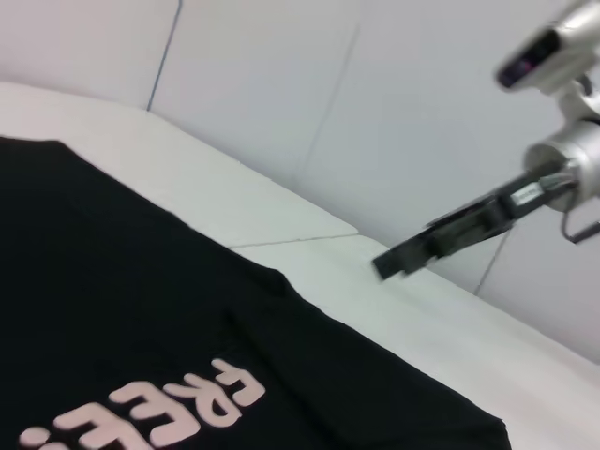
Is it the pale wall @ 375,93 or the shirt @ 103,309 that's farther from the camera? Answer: It would be the pale wall.
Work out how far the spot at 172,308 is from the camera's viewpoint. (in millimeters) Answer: It's about 474 millimeters away.
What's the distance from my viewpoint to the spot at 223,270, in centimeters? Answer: 58.7 centimeters or so.
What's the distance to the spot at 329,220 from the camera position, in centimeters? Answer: It's roughly 98.5 centimeters from the lens.
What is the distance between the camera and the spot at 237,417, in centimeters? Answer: The spot at 237,417 sits about 37.6 centimeters away.
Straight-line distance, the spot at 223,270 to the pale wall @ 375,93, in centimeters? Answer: Looks like 55.0 centimeters.
